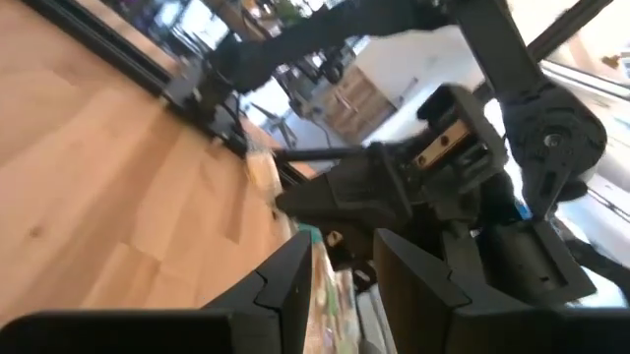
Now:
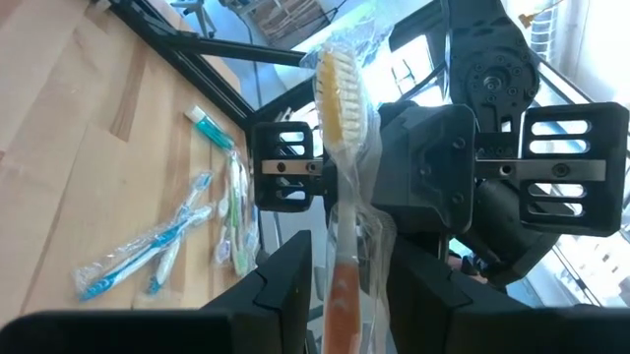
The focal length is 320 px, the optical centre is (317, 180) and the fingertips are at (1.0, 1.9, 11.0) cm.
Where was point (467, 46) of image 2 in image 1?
[518, 114]
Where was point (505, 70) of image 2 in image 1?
[565, 128]
